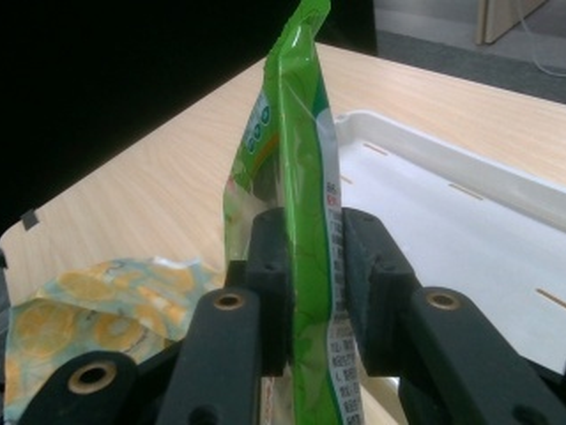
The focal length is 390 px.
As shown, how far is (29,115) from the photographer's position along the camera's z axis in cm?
72.1

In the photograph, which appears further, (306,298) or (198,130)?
(198,130)

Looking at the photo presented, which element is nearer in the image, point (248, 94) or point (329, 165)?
point (329, 165)

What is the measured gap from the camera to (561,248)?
30.4cm

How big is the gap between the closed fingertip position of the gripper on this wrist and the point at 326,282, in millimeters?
29

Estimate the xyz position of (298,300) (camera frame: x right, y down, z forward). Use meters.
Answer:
(0.003, 0.019, 0.083)

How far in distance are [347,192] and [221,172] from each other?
0.179 m

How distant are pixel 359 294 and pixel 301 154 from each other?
0.033m

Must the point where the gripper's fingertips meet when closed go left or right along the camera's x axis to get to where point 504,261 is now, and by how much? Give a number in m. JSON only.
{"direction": "right", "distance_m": 0.172}

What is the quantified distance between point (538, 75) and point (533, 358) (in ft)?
4.058

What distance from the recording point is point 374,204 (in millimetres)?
389

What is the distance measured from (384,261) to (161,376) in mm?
46

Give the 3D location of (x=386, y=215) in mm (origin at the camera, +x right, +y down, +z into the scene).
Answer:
(101, 3, 377)

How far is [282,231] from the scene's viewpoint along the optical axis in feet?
0.297

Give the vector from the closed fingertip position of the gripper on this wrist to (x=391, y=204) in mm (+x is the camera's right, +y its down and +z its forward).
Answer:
(101, -14, 271)

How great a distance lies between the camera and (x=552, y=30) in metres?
1.292

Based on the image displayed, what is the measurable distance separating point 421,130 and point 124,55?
2.006ft

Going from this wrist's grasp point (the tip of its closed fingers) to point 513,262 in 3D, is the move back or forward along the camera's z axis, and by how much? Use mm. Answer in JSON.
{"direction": "forward", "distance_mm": 196}

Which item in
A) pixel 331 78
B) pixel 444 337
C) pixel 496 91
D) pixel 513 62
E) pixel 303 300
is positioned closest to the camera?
pixel 444 337

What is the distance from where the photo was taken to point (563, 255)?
30.1cm

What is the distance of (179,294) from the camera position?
351 millimetres

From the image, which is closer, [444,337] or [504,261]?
[444,337]

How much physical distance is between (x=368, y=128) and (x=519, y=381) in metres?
0.415

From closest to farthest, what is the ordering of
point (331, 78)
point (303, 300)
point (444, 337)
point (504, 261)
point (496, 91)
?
point (444, 337)
point (303, 300)
point (504, 261)
point (496, 91)
point (331, 78)

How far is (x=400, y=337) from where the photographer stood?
0.240 feet

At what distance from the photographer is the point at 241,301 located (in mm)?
69

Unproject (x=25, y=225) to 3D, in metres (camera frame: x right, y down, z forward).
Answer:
(-0.380, 0.020, 0.558)
